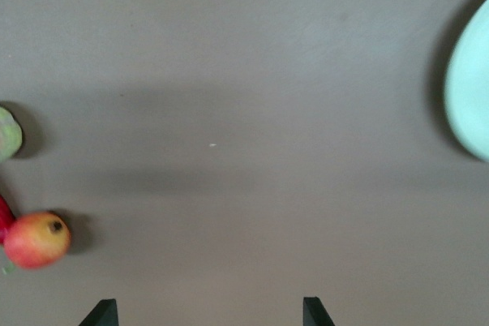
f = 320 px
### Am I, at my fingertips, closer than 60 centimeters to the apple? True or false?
True

